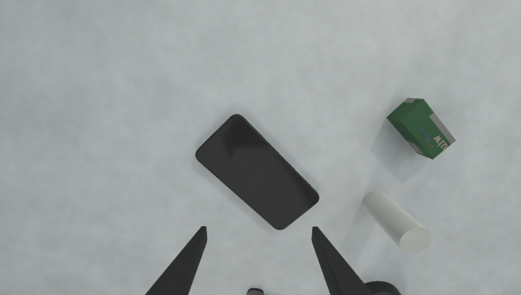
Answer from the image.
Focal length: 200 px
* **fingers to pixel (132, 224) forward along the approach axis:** 0.099 m
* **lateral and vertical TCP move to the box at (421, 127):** 0.172 m right / 0.068 m up
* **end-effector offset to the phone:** 0.003 m left / 0.012 m up / 0.093 m forward
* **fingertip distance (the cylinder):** 0.152 m
